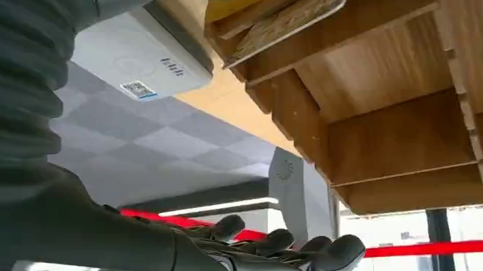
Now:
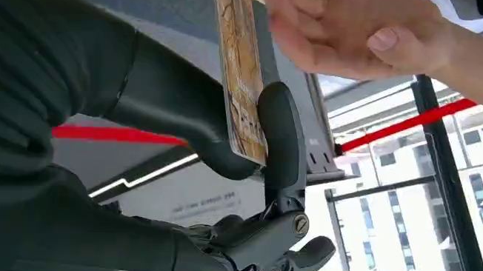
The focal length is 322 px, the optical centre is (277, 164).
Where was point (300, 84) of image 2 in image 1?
[319, 187]
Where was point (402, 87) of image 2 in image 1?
hidden
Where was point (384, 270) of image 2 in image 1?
out of view
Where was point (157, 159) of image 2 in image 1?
[159, 205]
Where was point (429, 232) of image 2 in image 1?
out of view
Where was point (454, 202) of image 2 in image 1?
out of view
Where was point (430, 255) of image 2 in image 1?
out of view
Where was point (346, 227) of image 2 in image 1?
out of view
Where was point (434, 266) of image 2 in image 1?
out of view
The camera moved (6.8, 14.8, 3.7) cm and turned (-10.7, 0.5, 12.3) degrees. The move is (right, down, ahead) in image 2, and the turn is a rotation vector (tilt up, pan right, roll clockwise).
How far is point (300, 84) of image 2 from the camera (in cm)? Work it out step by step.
In image 1: (319, 187)
Lens distortion: small
With the camera's turn undone = (319, 187) rotated by (10.7, -0.5, -12.3) degrees = (314, 118)
Disparity in y = 118 - 84 = 34 px
Pixels from centre = 118 - 164 = -46 px
Depth = (focal length * move down - pixels from centre * move ahead) / disparity = (322 * 14.8 - (-46) * 3.7) / 34 = (4765.6 - (-170.2)) / 34 = 4935.8 / 34 = 145.2 cm
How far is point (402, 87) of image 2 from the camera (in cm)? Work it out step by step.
In image 1: hidden, so can't triangulate
Estimated depth ≈ 329.4 cm
